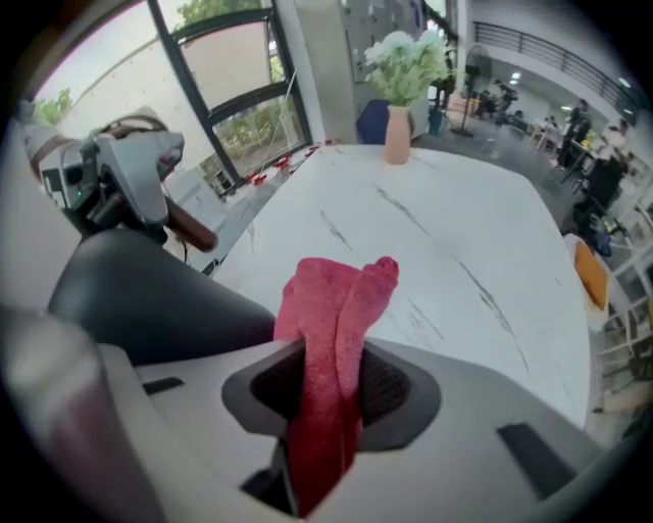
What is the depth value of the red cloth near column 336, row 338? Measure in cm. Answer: 8.1 cm.
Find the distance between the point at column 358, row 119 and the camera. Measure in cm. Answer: 97.0 cm.
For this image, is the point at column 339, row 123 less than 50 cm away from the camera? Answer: No.
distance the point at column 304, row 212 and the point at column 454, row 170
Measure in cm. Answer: 38.1 cm.
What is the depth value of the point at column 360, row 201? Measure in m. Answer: 0.272 m.
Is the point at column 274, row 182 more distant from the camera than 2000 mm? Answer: No.
